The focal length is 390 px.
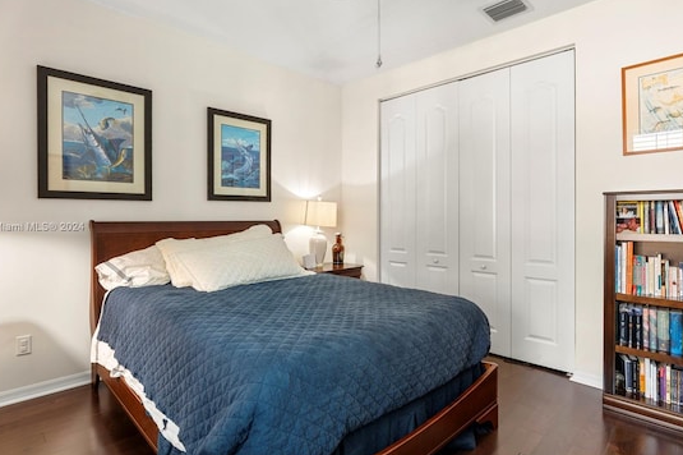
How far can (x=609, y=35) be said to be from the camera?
2659 mm

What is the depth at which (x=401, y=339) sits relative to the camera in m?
1.58

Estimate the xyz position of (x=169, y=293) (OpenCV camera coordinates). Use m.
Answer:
(-0.96, 0.37, 2.14)

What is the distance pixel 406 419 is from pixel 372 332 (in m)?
0.40

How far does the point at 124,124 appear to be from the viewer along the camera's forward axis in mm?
2750

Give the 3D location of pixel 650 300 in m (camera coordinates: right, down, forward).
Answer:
(1.77, 0.42, 2.30)

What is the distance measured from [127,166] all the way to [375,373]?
7.74ft

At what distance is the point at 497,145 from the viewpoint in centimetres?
320

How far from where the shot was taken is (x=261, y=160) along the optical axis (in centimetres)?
361

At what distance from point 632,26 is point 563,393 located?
7.90 feet

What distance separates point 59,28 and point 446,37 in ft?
9.17

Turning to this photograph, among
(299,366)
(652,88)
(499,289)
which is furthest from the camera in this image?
(499,289)

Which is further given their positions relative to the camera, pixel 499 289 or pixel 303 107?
pixel 303 107

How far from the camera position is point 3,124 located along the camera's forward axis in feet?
7.49

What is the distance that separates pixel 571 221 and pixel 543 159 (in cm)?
51

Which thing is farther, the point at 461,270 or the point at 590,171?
the point at 461,270

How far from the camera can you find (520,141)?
3.08 meters

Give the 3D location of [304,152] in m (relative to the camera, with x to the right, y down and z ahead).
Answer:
(-0.39, -0.77, 4.01)

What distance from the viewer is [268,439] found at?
1127 mm

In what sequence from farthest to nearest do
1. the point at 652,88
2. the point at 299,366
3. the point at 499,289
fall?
1. the point at 499,289
2. the point at 652,88
3. the point at 299,366

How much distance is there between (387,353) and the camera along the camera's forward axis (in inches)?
58.8

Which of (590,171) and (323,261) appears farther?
(323,261)

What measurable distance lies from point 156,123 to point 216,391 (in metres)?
2.37
